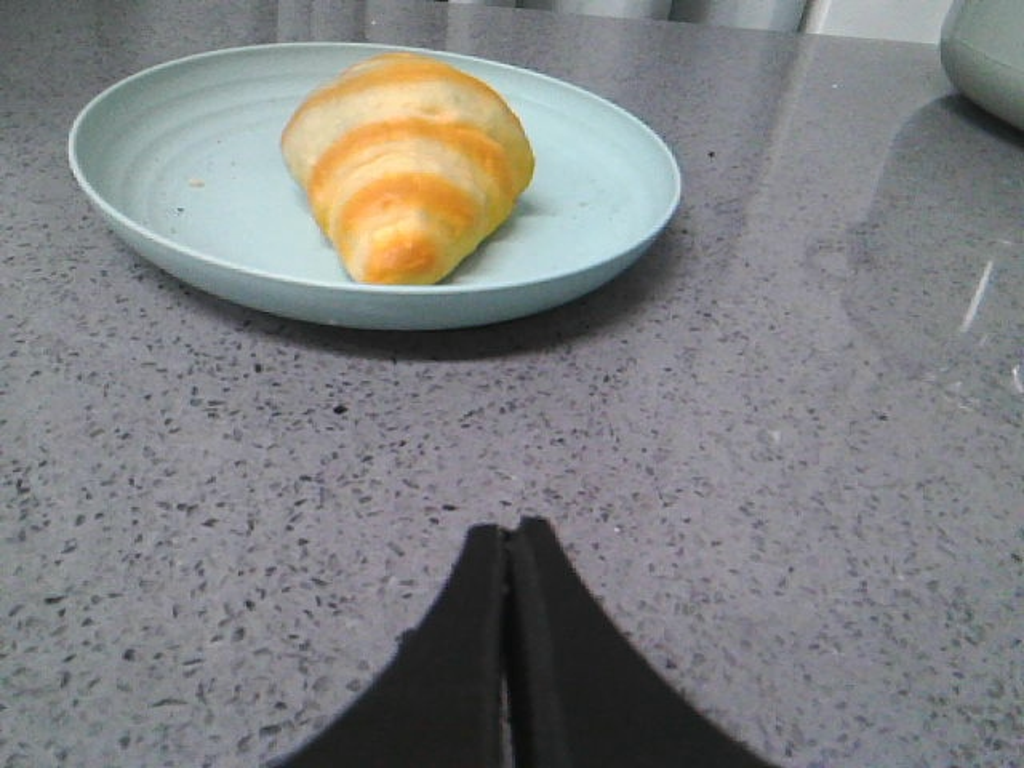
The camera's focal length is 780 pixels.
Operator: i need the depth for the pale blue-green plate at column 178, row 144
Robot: about 293 millimeters
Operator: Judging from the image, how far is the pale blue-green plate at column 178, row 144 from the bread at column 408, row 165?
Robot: about 114 millimeters
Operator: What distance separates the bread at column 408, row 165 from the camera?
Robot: about 233 millimeters
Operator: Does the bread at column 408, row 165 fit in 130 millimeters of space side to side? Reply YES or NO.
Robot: YES
